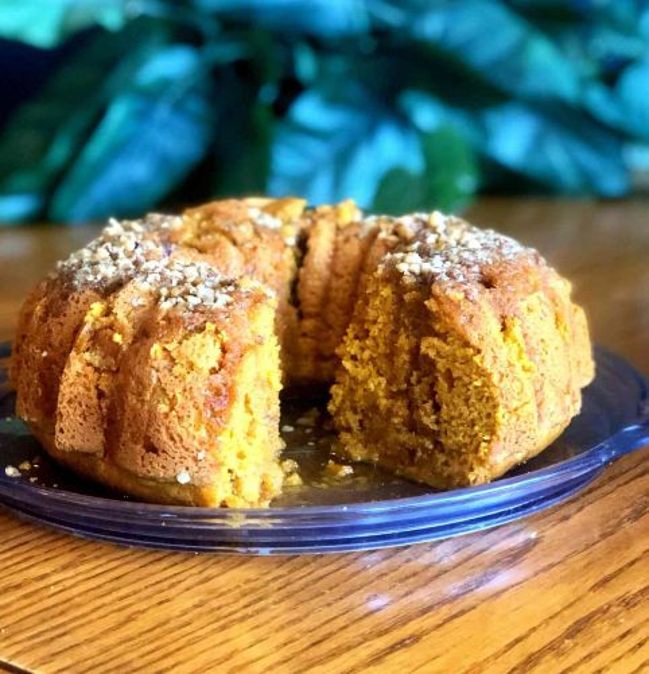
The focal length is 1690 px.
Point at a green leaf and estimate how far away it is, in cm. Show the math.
Pixel: (142, 140)
Edge pixels: (77, 221), (203, 65)
Span in the image = √((203 − 77)² + (221 − 65)²) = 201 px
Actual span ≈ 16.4 cm
Depth = focal length × actual span ÷ span in the image = 1690 × 16.4 ÷ 201 = 137.9 cm
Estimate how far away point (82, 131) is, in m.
1.372
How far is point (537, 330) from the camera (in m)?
0.701
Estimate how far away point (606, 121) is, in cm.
143.3
